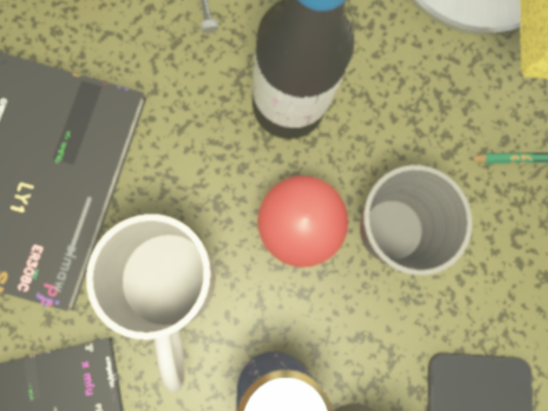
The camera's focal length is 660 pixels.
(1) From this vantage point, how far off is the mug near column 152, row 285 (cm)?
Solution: ~50.1 centimetres
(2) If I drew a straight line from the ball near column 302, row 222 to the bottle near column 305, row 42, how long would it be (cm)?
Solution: ~14.0 centimetres
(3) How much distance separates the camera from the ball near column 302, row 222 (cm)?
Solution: ~45.0 centimetres
